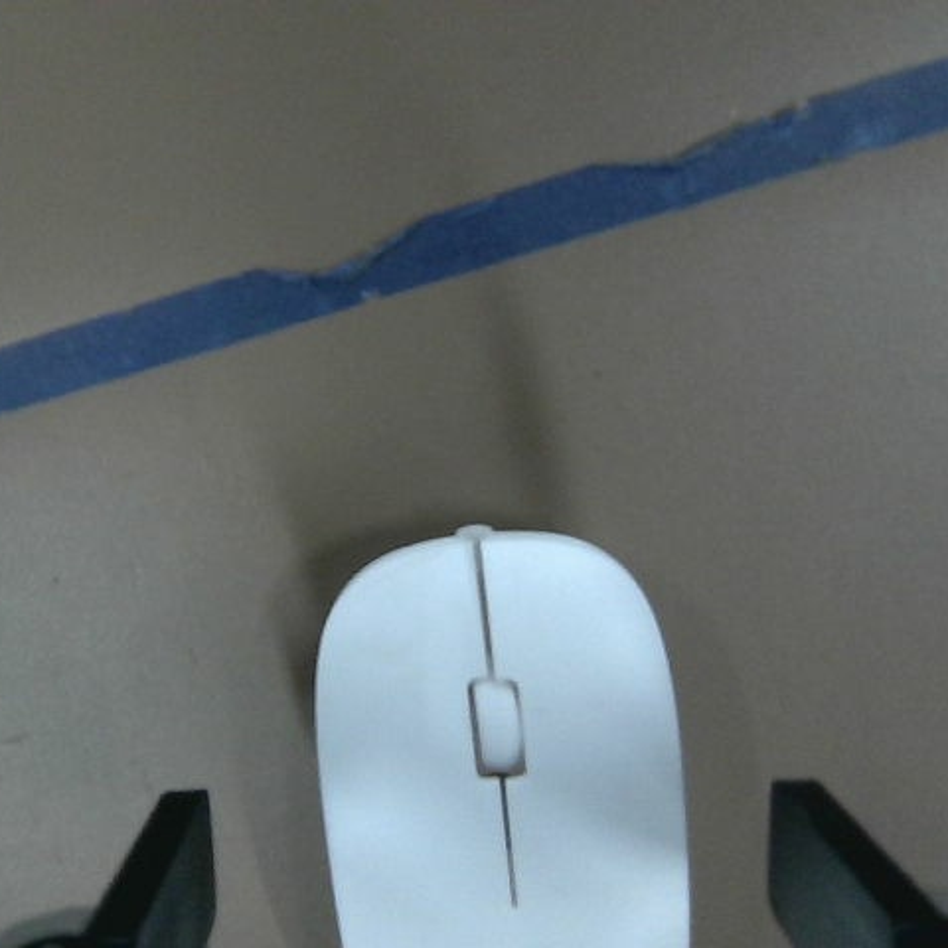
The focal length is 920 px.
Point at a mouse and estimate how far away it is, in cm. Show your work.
Location: (498, 731)
Endpoints: (316, 736), (678, 736)
Span in pixels = 678 - 316 = 362 px
Real span: about 5.6 cm
Depth = focal length * real span / span in pixels = 920 * 5.6 / 362 = 14.2 cm
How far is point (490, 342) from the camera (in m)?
0.146
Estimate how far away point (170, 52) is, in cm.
13.4
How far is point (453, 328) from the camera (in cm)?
14.5
